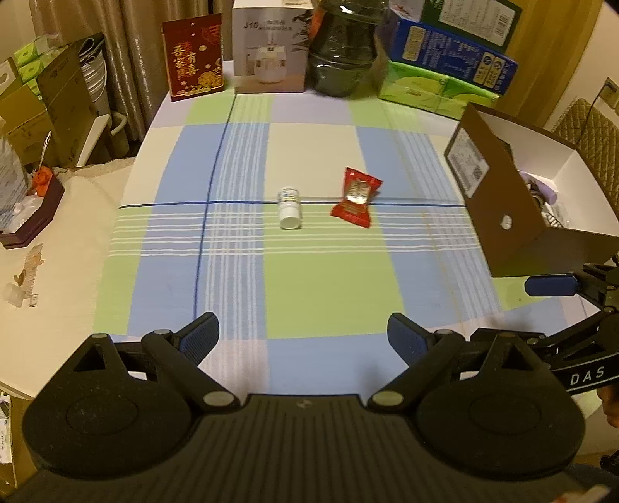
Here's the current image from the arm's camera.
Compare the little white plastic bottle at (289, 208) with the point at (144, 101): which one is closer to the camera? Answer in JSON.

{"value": "little white plastic bottle at (289, 208)"}

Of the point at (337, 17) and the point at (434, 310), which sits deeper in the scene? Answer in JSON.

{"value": "point at (337, 17)"}

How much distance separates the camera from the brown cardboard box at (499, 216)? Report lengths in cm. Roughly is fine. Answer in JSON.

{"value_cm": 31}

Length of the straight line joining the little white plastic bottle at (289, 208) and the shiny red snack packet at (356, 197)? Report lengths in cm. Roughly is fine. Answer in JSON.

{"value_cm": 8}

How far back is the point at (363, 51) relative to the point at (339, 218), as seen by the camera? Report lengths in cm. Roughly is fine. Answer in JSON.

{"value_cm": 6}

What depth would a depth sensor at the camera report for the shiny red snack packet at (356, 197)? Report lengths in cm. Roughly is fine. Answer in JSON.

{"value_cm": 34}

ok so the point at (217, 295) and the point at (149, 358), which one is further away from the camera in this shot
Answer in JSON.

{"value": "point at (217, 295)"}

